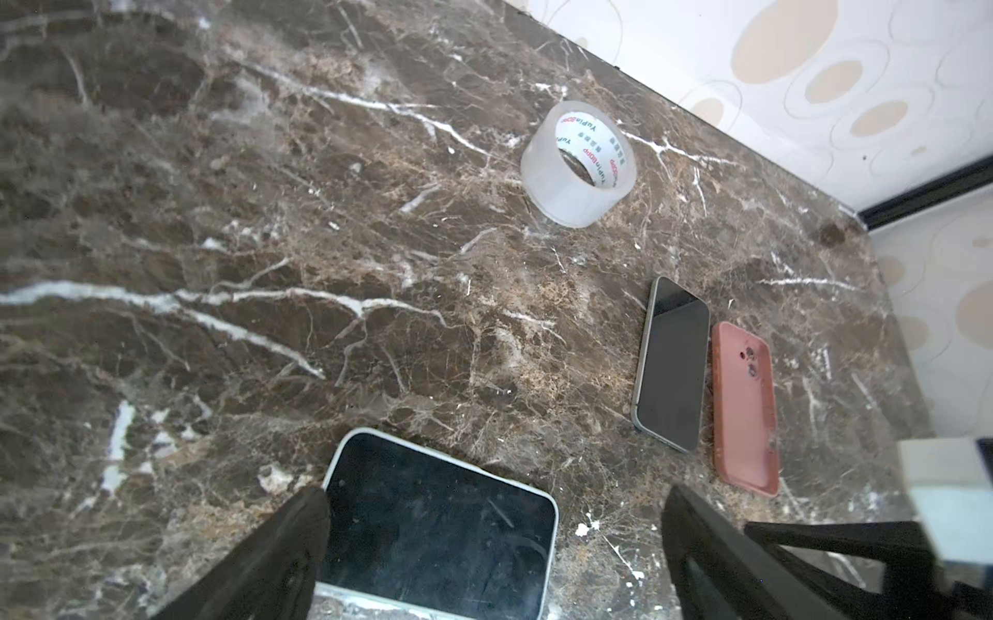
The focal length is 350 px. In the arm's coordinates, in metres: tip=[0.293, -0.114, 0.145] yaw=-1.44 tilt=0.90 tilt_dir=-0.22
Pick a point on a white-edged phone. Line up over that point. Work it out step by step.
White-edged phone: at (440, 531)
Going straight down, the gripper lands at: (400, 480)
Offset right in the image ≈ 0.026 m
Offset up in the image ≈ -0.027 m
Image right, in the arm's axes = (cos(yaw), sin(yaw)) = (cos(-1.44), sin(-1.44)) = (0.130, -0.991)
Image up, in the arm's axes = (-sin(yaw), cos(yaw)) = (0.991, 0.130)
Move = offset right · image right + offset up · image up = 0.026 · (0.130, -0.991) + (-0.027) · (0.991, 0.130) = (-0.023, -0.029) m
New position = tip + move = (0.293, -0.114) + (-0.023, -0.029) = (0.270, -0.143) m
Length of the move = √((-0.023)² + (-0.029)²) = 0.037 m
Lined up before moving (within 0.02 m)? 0.037 ≥ 0.02, so no
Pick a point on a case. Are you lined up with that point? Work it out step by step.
Case: at (745, 411)
Going straight down, the gripper lands at: (400, 480)
Offset right in the image ≈ 0.338 m
Offset up in the image ≈ 0.048 m
Image right, in the arm's axes = (cos(yaw), sin(yaw)) = (cos(-1.44), sin(-1.44)) = (0.130, -0.991)
Image up, in the arm's axes = (-sin(yaw), cos(yaw)) = (0.991, 0.130)
Move = offset right · image right + offset up · image up = 0.338 · (0.130, -0.991) + 0.048 · (0.991, 0.130) = (0.092, -0.329) m
New position = tip + move = (0.293, -0.114) + (0.092, -0.329) = (0.385, -0.443) m
Length of the move = √(0.092² + (-0.329)²) = 0.342 m
Lined up (within 0.02 m)? 0.342 ≥ 0.02, so no
